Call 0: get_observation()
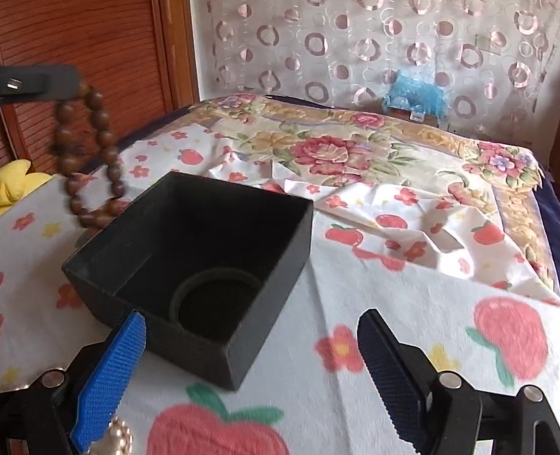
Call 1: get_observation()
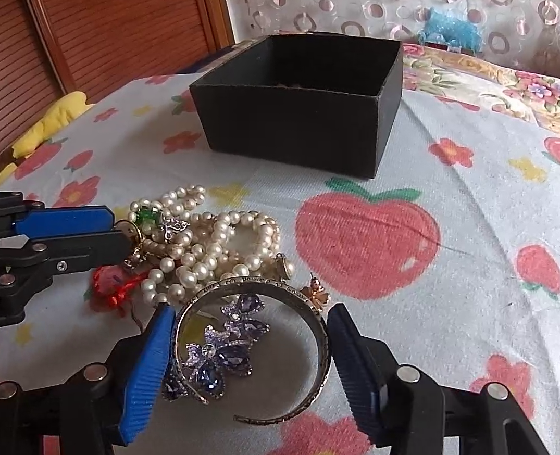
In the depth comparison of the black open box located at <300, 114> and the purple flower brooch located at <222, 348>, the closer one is the purple flower brooch.
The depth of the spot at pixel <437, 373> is 0.110 metres.
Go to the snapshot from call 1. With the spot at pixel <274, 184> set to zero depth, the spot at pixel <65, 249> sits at -0.080 metres.
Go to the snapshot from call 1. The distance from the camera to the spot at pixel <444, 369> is 0.111 metres.
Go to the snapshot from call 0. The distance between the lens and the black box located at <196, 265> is 0.244 metres.
